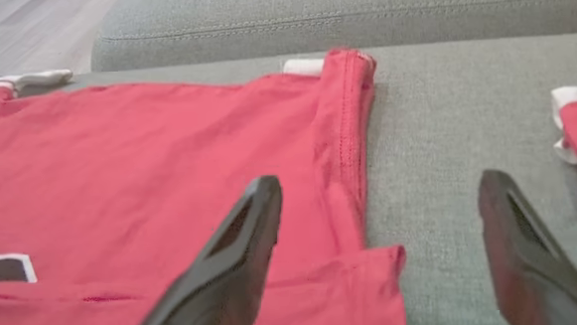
Is the gap between the camera and the spot at pixel (366, 91) smaller than 13 inches? yep
So which is further, the spot at pixel (418, 73) or the spot at pixel (308, 244)? the spot at pixel (418, 73)
Of the two, the spot at pixel (181, 37) and the garment at (35, 152), which is closest to the camera? the garment at (35, 152)
Distance of the spot at pixel (457, 137) from the lens in inches? Round it. Spell it out. eight inches
How far is the spot at pixel (125, 161) to the spot at pixel (308, 244) in inches? Round it. Spell it out. five inches
please estimate depth for the spot at pixel (125, 161)
(in inches) Round it. Spell it out. ten inches
Give the depth of the spot at pixel (97, 132) relative to the camera. (in inches) Round it. Spell it out. eleven inches
